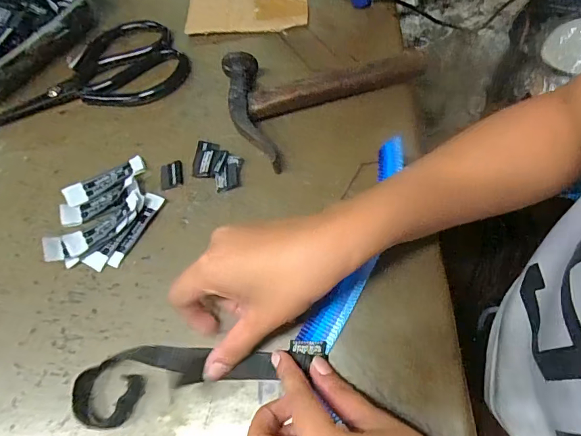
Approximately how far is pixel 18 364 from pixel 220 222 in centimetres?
15.9

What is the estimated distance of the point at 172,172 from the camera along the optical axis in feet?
1.21

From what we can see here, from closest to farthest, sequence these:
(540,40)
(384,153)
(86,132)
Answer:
(384,153) < (86,132) < (540,40)

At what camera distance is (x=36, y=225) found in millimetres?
367

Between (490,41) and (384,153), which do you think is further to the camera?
(490,41)

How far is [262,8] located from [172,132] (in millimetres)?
172

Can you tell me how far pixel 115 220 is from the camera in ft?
1.15

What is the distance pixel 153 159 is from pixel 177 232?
7.6 centimetres

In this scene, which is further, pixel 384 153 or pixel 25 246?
pixel 25 246

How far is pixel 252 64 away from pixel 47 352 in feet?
0.89

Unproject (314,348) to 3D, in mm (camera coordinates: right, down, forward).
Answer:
(18, 87, 290)

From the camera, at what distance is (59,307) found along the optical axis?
13.22 inches

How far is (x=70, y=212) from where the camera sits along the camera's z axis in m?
0.36

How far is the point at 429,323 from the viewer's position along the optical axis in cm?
28.8

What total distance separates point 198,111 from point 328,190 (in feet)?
0.50

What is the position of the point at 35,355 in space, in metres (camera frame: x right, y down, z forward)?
(-0.170, 0.092, 0.323)

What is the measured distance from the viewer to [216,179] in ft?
1.17

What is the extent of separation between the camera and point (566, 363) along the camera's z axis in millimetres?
255

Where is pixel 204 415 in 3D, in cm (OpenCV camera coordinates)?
(-5.2, 12.6, 29.0)

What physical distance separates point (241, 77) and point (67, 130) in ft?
0.55

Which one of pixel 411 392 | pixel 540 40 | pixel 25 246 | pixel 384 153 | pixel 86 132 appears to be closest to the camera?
pixel 411 392

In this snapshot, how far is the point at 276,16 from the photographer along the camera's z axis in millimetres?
431

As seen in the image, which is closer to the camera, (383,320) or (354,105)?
(383,320)
